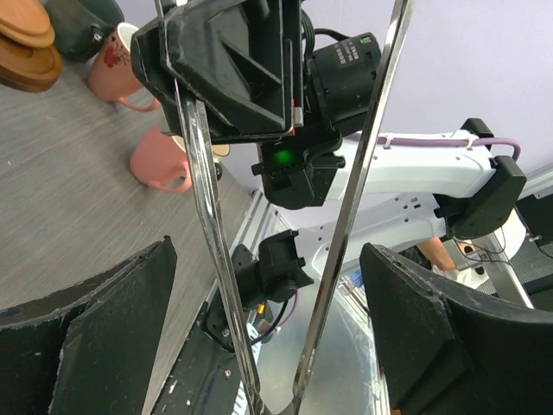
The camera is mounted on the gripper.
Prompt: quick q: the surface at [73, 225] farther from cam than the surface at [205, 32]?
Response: yes

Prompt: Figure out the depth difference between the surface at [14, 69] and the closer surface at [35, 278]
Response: 6.7 cm

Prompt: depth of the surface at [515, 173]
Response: 34.6 cm

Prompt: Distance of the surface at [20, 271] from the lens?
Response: 32.4 cm

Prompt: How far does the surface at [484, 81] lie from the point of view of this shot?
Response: 61.6 cm

